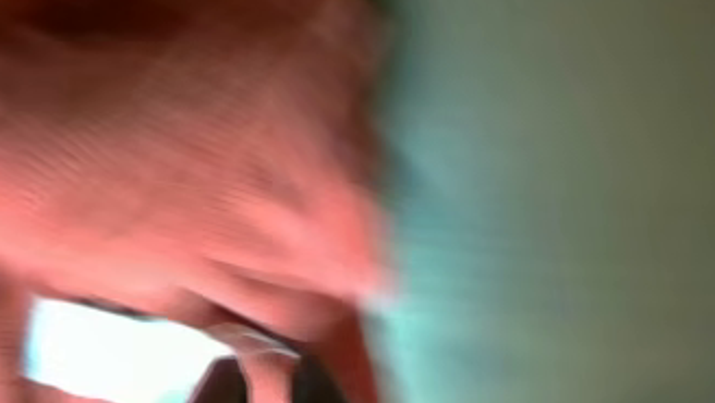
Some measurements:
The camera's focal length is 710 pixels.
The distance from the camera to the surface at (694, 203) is 8.0 in.
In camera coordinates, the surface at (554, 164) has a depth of 7.8 in.
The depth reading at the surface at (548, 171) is 7.8 in.
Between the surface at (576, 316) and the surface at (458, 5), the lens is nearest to the surface at (458, 5).
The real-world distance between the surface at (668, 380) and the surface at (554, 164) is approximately 3.4 in.
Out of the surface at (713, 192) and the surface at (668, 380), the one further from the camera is the surface at (668, 380).
